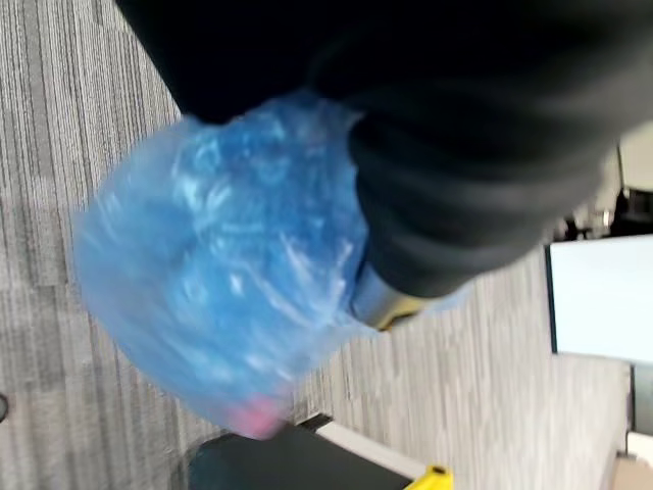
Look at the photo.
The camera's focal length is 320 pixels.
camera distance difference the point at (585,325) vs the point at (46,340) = 69.0 in
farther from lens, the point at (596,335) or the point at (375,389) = the point at (596,335)
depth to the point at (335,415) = 36.9 in
